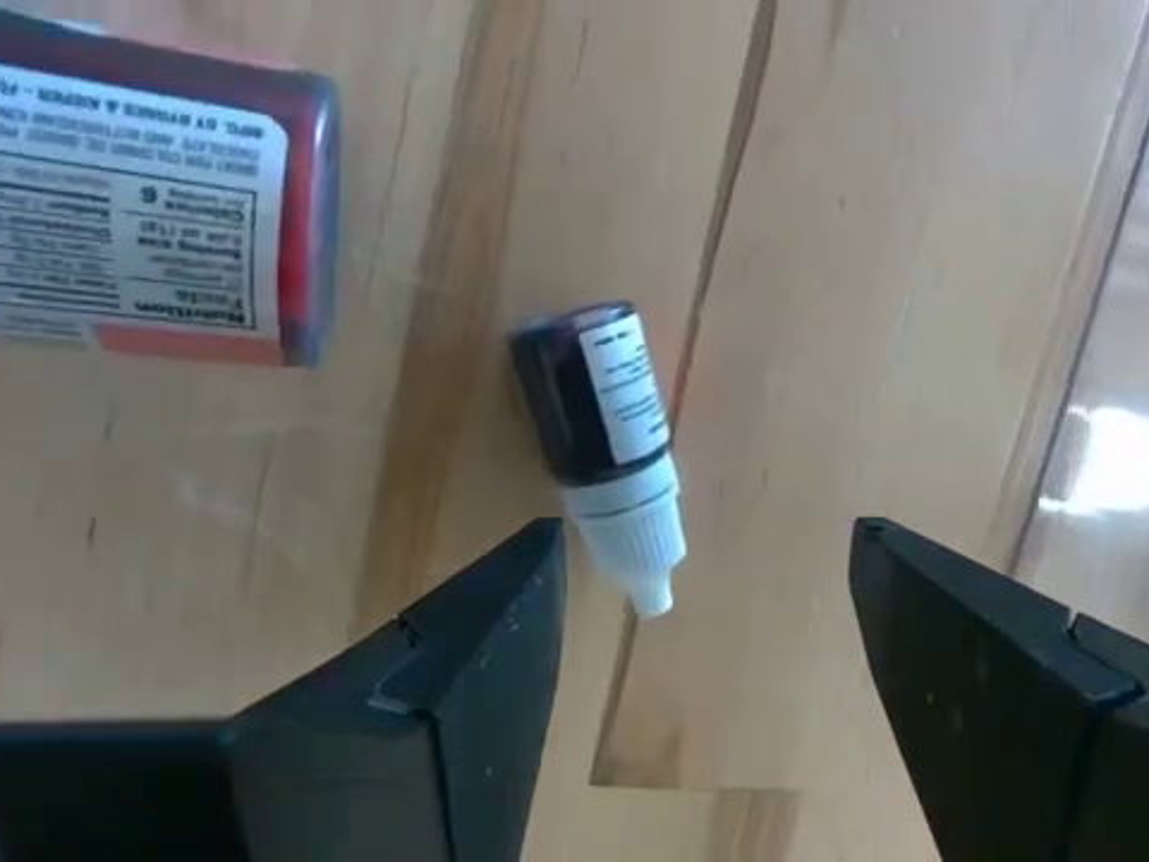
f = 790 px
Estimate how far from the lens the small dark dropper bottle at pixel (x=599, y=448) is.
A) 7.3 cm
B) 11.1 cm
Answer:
B
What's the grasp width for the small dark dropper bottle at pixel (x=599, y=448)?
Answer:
1.8 cm
